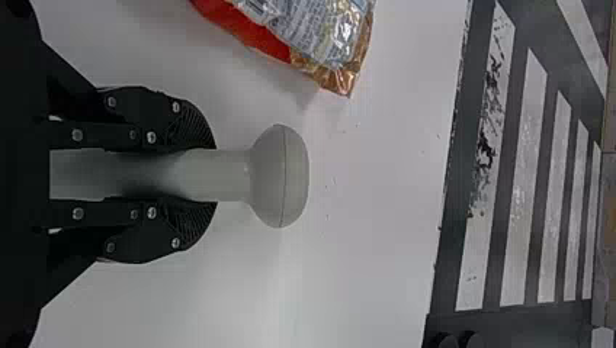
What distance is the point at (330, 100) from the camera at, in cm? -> It's about 32.0 centimeters away.
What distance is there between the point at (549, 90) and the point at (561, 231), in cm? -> Estimated: 159.5 centimeters.
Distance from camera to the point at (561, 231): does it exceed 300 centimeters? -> Yes.
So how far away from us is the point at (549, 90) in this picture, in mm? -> It's 3178 millimeters away.
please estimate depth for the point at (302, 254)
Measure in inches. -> The camera is 11.9 inches from the point at (302, 254).
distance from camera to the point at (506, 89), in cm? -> 247.4 centimeters, roughly.
